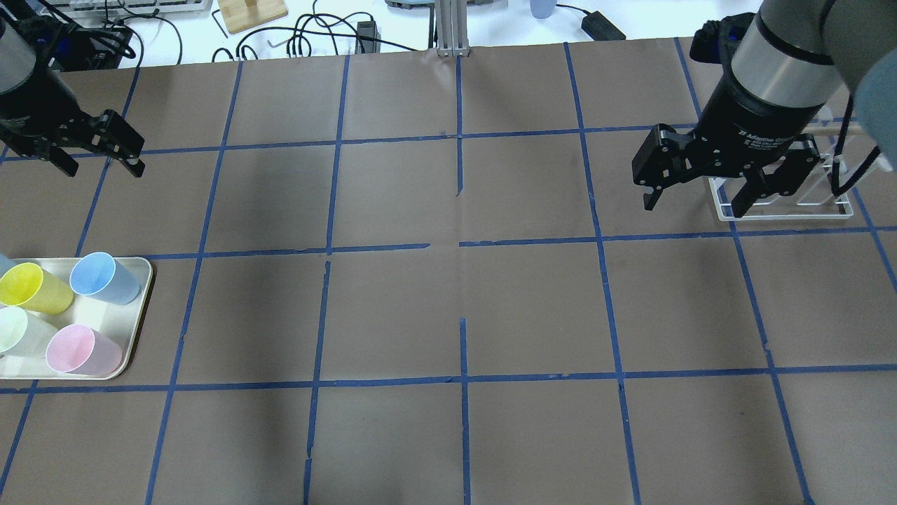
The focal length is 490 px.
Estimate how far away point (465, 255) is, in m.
0.87
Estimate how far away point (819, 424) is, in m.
0.73
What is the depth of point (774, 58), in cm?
33.7
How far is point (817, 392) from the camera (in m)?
0.75
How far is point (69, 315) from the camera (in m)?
0.87
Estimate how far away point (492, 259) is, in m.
0.87
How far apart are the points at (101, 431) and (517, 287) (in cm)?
71.2
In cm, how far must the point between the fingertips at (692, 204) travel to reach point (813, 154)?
12.0
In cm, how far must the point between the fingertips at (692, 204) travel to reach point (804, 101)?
18.5
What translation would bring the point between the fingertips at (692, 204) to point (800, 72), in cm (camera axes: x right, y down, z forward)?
-2.3, -7.0, -19.5
